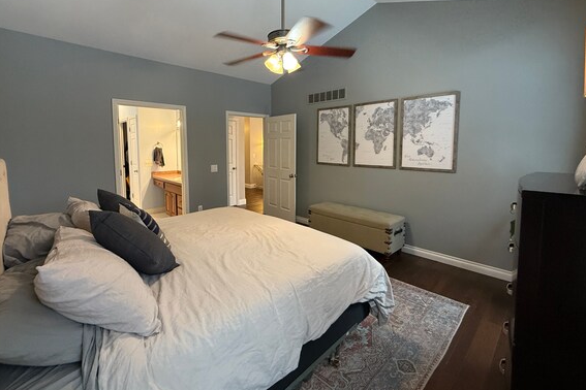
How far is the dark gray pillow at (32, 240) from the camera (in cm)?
147.0
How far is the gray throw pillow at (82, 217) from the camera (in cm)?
160.8
